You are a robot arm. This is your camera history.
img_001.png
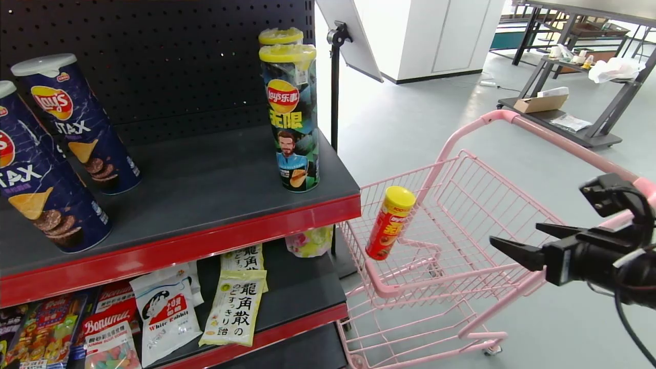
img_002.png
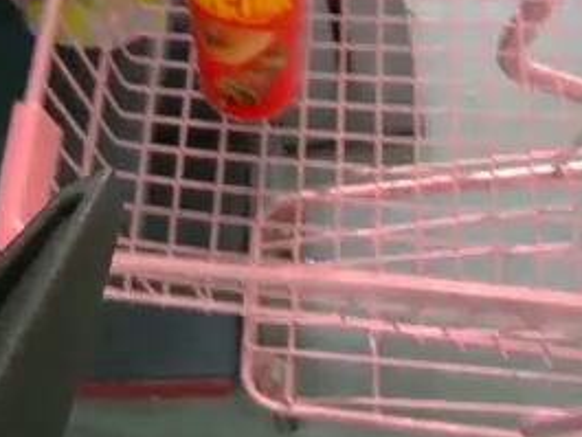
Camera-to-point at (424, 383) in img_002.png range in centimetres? approximately 95.6 cm
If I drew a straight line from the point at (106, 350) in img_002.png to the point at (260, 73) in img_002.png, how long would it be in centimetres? approximately 62.5 cm
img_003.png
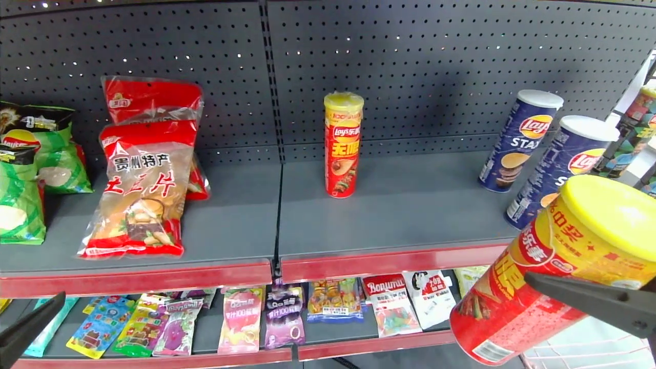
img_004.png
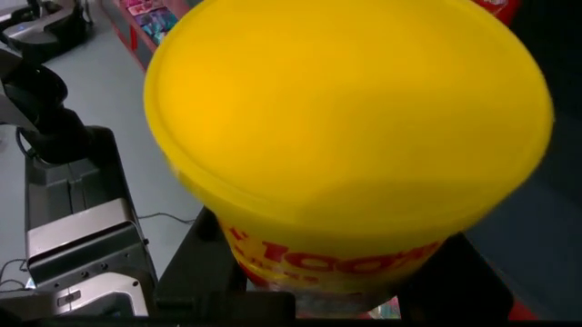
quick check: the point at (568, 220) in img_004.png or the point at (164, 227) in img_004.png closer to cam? the point at (568, 220) in img_004.png
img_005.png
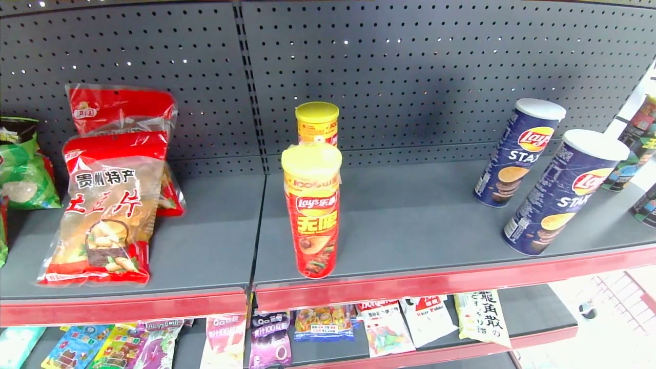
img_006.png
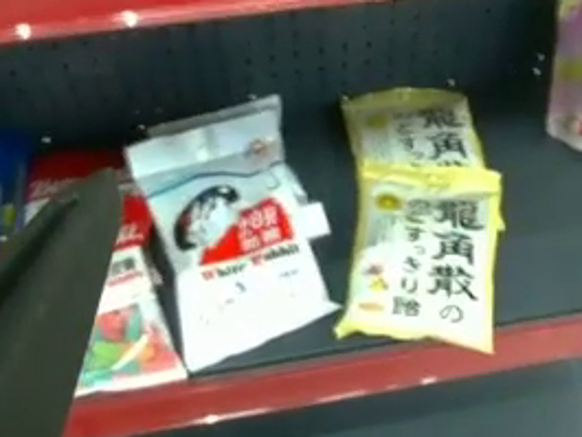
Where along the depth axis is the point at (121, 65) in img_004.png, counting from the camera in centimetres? approximately 211.4 cm
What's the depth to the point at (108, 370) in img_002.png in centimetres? approximately 94.5 cm
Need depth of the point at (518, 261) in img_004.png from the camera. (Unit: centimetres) approximately 28.5 cm
